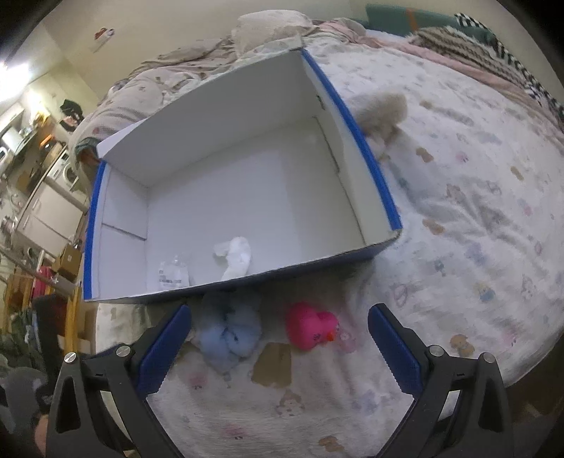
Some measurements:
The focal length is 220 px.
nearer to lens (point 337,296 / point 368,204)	point 368,204
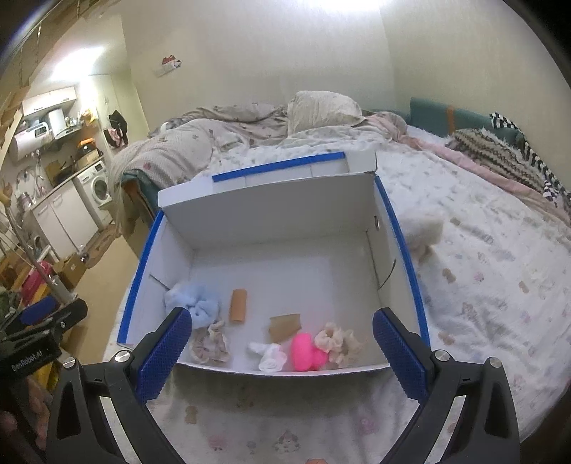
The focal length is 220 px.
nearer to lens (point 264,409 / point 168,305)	point 264,409
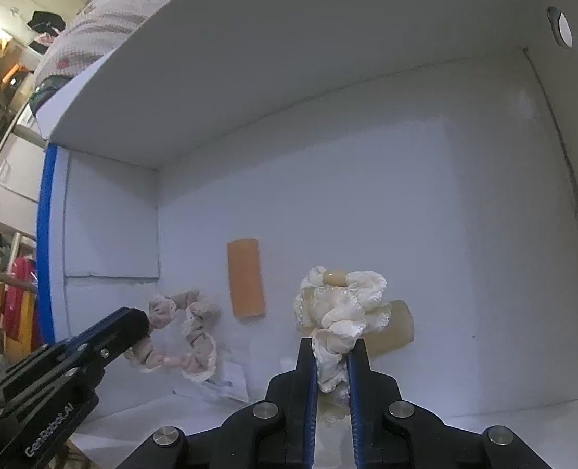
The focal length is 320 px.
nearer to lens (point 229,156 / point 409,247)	point 409,247
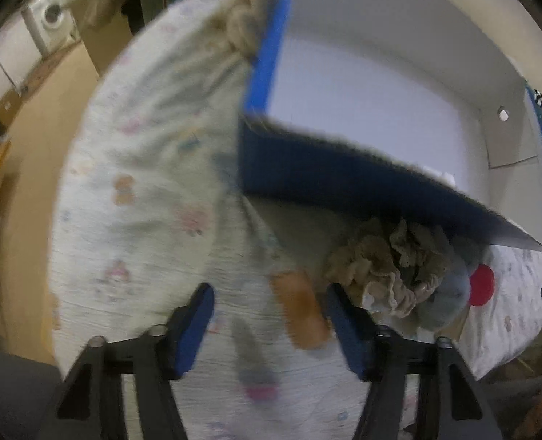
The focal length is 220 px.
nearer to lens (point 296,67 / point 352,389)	point 352,389
